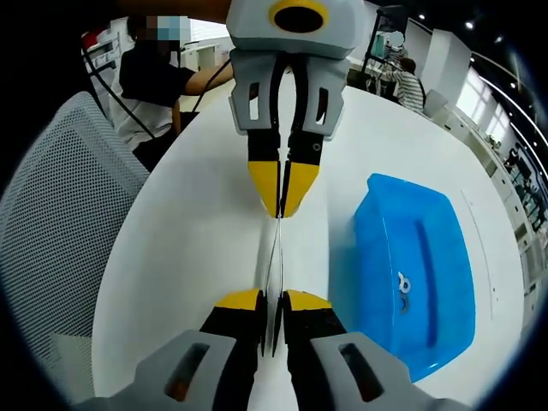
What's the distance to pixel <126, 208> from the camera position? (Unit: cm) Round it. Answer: 17
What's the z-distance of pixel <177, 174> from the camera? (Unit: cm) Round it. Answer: 19
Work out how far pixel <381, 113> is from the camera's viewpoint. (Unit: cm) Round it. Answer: 38
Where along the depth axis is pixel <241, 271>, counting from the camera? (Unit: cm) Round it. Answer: 14
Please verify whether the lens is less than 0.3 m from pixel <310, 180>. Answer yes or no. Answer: yes
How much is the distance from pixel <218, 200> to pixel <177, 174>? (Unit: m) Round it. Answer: 0.07
